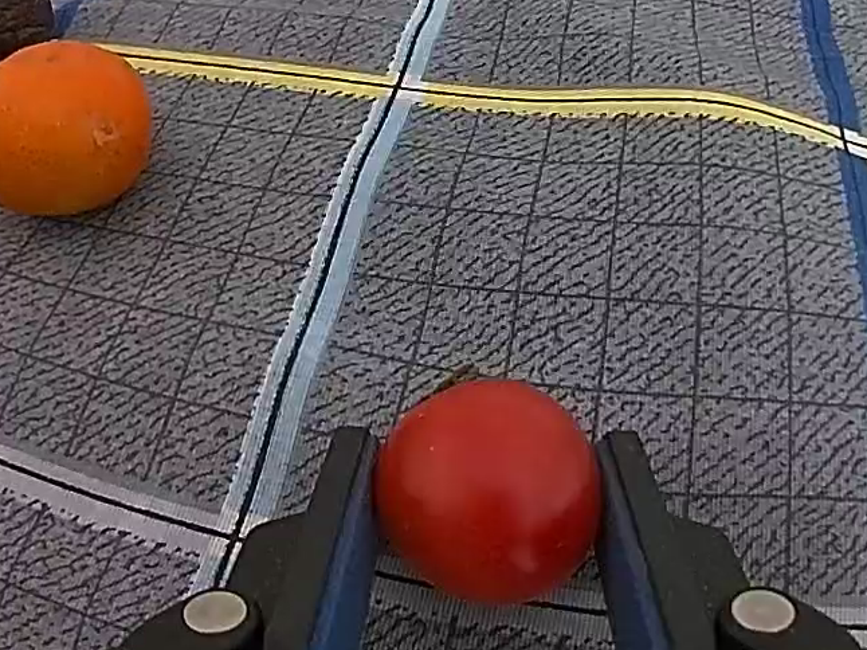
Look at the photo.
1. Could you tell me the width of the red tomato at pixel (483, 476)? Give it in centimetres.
3.0 centimetres.
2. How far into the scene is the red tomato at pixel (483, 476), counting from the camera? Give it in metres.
0.098 metres.
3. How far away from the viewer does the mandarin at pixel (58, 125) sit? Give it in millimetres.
144 millimetres.
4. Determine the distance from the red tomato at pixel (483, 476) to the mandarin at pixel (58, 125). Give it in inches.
4.2 inches.
